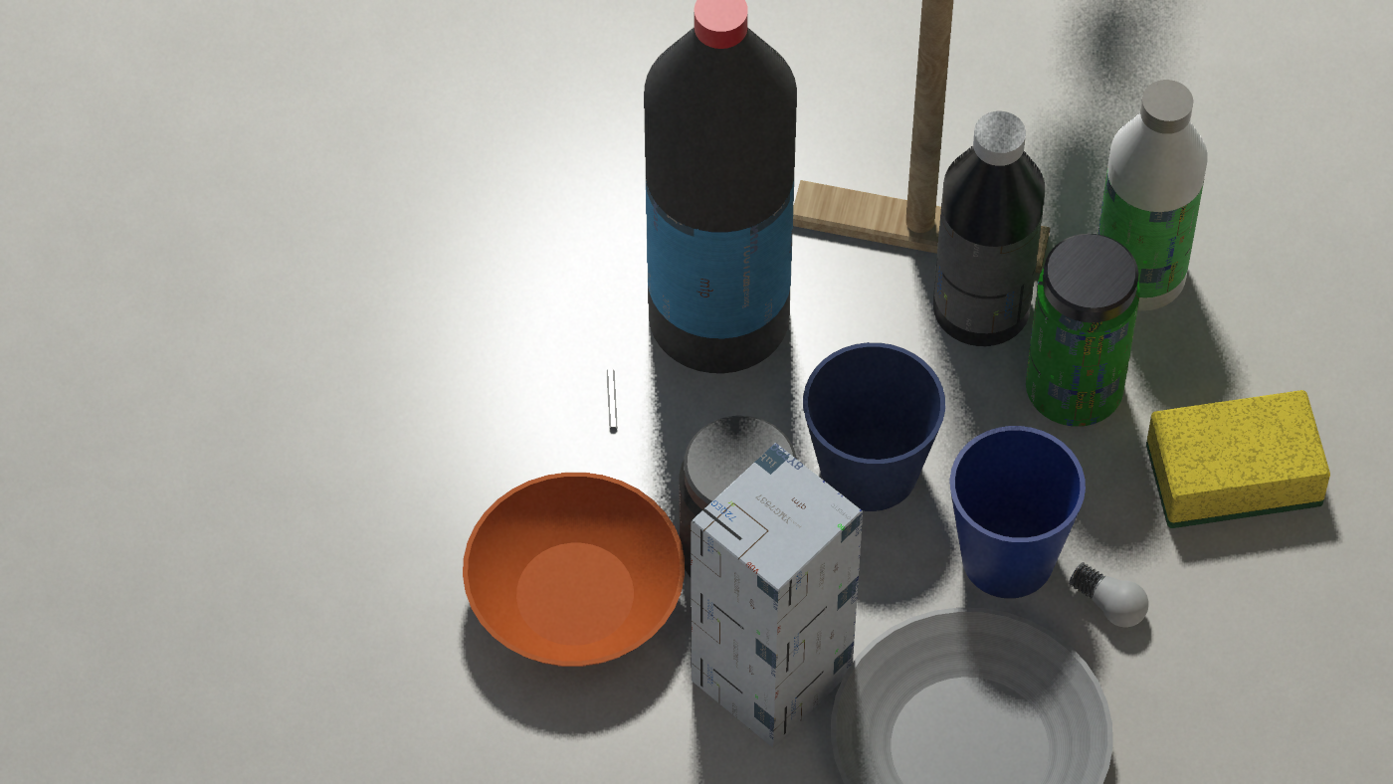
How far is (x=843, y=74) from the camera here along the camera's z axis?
265.3 centimetres

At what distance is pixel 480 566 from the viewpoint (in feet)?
7.987

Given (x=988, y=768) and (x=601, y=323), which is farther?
(x=601, y=323)

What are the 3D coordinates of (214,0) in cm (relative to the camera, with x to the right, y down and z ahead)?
(-31.4, -25.5, 268.5)

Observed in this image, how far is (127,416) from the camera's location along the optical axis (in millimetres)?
2518

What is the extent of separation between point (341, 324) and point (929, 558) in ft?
1.299

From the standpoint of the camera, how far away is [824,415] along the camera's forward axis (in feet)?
8.116

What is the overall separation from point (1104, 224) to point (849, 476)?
0.233m

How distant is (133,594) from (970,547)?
498 mm

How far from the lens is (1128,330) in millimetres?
2437

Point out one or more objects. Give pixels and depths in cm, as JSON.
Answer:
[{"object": "bottle", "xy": [1156, 190], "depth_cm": 244.8}, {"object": "jar", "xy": [1083, 329], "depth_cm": 241.6}]

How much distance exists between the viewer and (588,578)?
2453 mm

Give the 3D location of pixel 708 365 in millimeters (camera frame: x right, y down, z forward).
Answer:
(8, -16, 2527)

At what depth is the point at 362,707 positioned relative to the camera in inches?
94.97

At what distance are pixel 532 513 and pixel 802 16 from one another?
0.420m

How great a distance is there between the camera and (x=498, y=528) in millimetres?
2448
